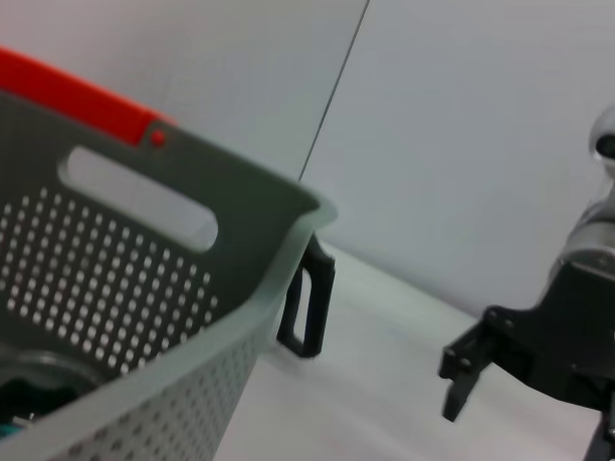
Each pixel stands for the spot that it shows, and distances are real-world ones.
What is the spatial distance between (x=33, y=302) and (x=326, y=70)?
0.567m

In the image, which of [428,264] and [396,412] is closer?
[396,412]

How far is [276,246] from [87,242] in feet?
0.415

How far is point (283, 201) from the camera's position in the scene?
1.065 ft

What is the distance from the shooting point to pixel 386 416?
0.521 metres

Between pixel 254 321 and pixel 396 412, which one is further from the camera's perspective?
pixel 396 412

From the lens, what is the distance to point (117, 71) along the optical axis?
1.642ft

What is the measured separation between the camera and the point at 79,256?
0.378 meters

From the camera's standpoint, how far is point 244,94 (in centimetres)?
68.8

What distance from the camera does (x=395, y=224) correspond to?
900 millimetres

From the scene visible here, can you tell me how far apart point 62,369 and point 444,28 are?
0.670 metres

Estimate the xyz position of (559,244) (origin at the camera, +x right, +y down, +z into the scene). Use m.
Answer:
(0.338, 0.019, 0.831)

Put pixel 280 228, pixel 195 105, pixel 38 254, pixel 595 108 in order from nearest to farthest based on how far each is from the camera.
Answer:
pixel 280 228 < pixel 38 254 < pixel 195 105 < pixel 595 108

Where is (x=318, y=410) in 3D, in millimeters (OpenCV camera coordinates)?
(8, 144, 490)

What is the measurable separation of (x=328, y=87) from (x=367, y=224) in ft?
0.682

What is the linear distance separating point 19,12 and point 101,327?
0.211 meters

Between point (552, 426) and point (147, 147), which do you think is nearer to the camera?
point (147, 147)

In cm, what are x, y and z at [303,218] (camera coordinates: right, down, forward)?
(-0.1, -0.5, 25.7)

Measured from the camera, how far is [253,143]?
758 millimetres

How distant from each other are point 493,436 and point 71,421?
19.27 inches

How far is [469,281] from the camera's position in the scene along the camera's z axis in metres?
0.879

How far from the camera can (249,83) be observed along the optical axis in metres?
0.686

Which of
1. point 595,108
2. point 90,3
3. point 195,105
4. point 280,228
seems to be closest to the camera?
point 280,228
